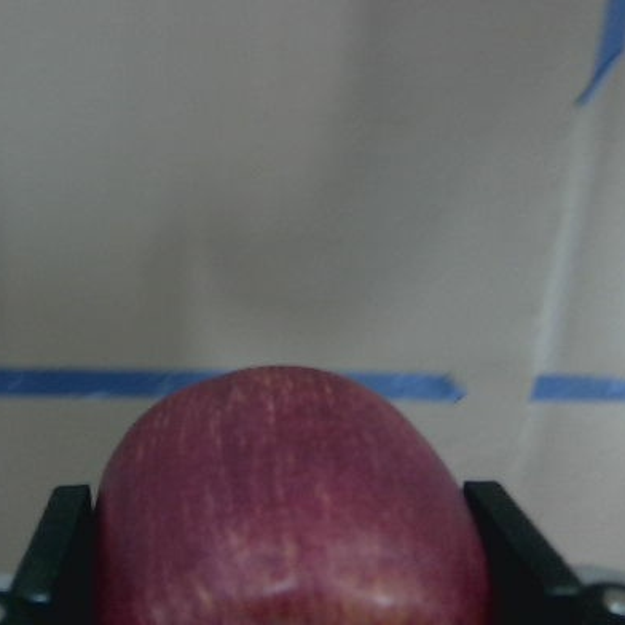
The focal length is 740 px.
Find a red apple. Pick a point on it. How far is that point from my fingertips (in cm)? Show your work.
Where the fingertips would meet: pixel (273, 510), depth ≈ 16.0 cm
Red apple: pixel (273, 496), depth ≈ 13.0 cm
Forward = object depth - fingertip depth = 13.0 - 16.0 = -3.0 cm
Right of the fingertips ≈ -0.2 cm
Down from the fingertips ≈ -1.3 cm
Distance = sqrt(forward^2 + right^2 + down^2) = sqrt((-3.0)^2 + (-0.2)^2 + (-1.3)^2) = 3.3 cm
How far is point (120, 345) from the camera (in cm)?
24.8
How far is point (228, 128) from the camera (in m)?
0.24
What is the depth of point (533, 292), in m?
0.26
